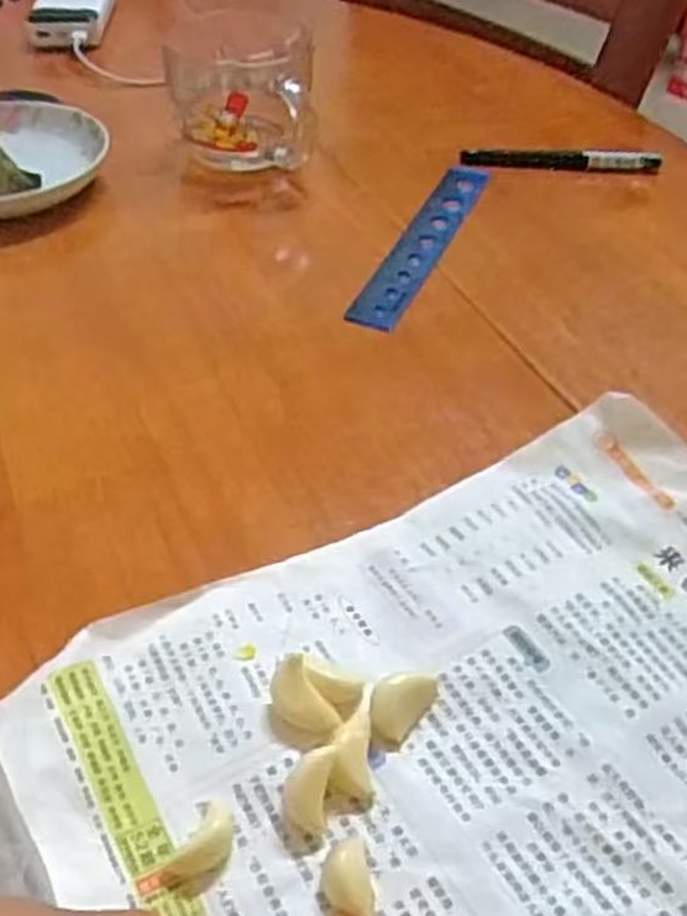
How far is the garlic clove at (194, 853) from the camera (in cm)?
31.5
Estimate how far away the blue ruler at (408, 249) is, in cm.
63.0
